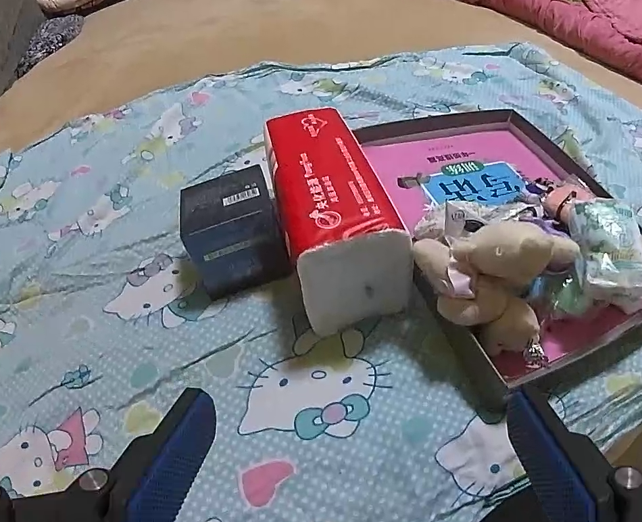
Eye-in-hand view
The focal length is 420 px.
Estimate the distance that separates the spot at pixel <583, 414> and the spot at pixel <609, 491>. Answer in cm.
22.7 centimeters
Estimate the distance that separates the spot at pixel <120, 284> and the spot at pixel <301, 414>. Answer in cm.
21.3 centimeters
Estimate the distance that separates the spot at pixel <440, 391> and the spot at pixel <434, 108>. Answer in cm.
39.5 centimeters
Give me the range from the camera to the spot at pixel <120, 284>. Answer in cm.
35.6 centimeters
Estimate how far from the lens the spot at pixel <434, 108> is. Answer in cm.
51.9 centimeters
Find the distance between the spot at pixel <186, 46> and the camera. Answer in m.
0.768 meters
